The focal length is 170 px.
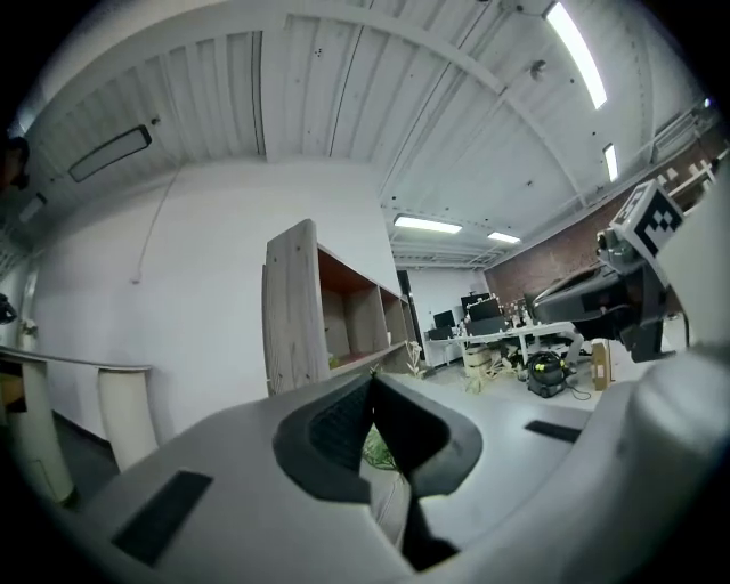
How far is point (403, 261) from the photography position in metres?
4.044

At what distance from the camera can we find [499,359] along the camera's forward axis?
2.695 metres

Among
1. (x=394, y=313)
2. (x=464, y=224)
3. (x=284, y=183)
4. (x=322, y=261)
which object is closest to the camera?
(x=322, y=261)

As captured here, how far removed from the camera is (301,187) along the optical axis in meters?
1.221

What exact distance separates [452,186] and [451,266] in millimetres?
2783

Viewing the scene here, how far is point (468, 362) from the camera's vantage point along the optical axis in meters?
2.729

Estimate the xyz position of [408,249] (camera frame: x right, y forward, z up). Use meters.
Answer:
(0.848, 3.473, 0.863)

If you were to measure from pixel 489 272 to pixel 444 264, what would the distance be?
202.1 cm

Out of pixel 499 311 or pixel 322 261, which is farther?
pixel 499 311

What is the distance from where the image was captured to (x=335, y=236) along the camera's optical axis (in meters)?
1.175

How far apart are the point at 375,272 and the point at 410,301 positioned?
3.078 meters

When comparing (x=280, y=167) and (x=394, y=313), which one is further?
(x=280, y=167)

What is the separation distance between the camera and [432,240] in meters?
3.341

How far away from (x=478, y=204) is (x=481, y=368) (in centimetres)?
285.1

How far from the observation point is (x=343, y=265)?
0.371 metres

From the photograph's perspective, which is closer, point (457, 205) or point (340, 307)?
point (340, 307)

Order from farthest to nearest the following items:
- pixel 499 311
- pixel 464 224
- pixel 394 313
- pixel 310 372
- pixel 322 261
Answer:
pixel 464 224
pixel 499 311
pixel 394 313
pixel 322 261
pixel 310 372

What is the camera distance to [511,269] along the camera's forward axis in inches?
167.12

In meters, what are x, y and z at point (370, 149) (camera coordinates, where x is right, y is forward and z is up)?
(0.021, 1.467, 1.434)

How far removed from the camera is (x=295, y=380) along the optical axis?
23.9 cm

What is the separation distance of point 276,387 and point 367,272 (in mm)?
973

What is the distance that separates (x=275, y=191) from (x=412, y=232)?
7.848 feet

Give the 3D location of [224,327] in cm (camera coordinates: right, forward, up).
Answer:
(-80.1, 78.6, -20.8)
